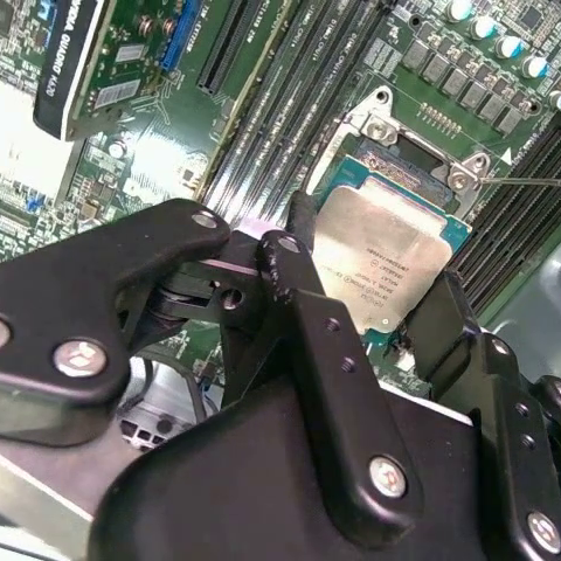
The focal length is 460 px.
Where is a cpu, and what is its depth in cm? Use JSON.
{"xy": [381, 251], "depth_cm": 14.0}
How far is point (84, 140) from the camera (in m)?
0.213
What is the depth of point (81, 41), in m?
0.133
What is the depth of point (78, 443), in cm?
5.9
